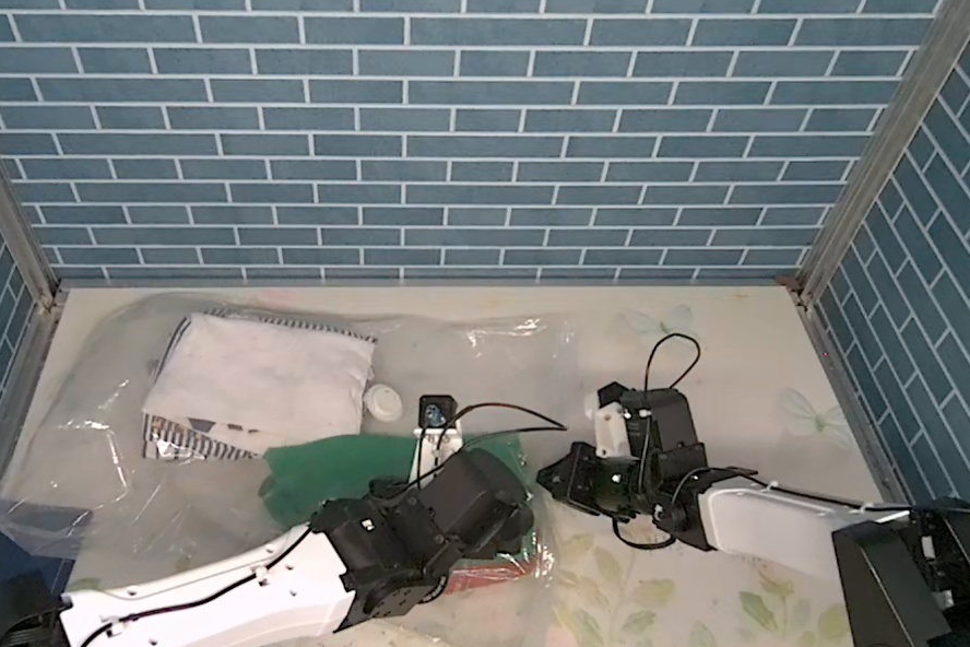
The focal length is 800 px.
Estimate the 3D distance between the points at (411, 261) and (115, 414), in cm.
51.3
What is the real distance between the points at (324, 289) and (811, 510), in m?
0.830
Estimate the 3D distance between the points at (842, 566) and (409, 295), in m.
0.808
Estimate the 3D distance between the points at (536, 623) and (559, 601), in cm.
4.5
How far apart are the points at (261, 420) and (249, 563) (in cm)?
47.8
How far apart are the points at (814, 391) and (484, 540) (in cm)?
71.6
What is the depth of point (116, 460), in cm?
91.7
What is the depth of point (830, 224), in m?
1.186
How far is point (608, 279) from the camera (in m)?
1.276
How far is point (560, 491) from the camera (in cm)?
85.2
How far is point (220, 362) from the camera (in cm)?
103.9
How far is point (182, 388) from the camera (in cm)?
100.1
